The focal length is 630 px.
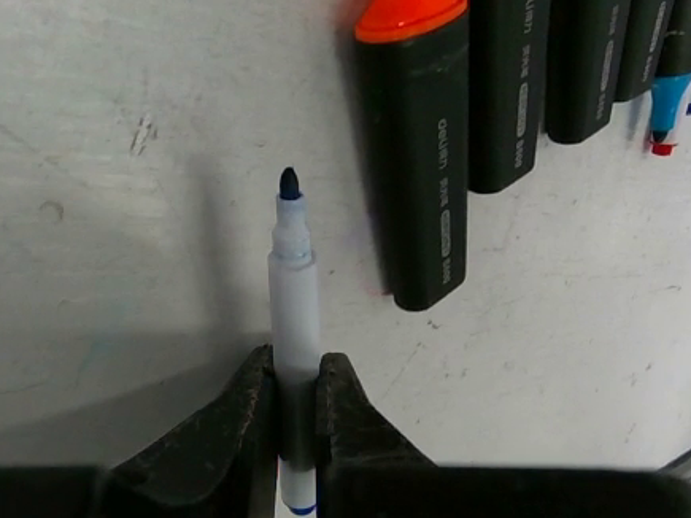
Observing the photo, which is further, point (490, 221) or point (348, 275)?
point (490, 221)

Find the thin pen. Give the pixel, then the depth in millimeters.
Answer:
(294,324), 122 millimeters

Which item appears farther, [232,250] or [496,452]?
[496,452]

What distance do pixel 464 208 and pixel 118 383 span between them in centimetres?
9.3

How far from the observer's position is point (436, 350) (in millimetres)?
200

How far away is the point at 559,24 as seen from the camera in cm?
17.1

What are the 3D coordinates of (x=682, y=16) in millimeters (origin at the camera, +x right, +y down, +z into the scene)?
(104, -75, 199)

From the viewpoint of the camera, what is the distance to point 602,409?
0.327 m

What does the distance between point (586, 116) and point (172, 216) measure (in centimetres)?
12.7

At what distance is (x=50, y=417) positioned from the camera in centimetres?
11.6

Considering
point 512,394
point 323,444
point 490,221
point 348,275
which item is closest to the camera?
point 323,444

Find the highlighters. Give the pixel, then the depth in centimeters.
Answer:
[512, 51], 14.8 centimeters

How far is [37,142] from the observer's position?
9.9cm

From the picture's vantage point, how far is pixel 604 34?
0.172 metres

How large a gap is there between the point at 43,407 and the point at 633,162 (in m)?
0.221

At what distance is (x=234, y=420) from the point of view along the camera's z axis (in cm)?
9.7

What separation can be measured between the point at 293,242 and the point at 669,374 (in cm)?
35.3

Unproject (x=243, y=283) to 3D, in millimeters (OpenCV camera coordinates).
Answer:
(-22, 6, 137)

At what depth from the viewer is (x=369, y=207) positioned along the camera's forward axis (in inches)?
6.10
